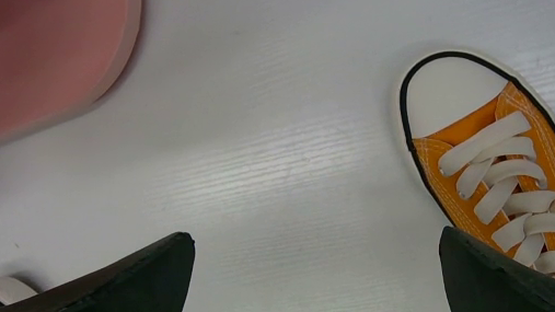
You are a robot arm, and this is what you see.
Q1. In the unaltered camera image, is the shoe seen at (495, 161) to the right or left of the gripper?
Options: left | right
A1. right

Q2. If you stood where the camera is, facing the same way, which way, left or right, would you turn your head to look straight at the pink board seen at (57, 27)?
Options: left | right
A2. left

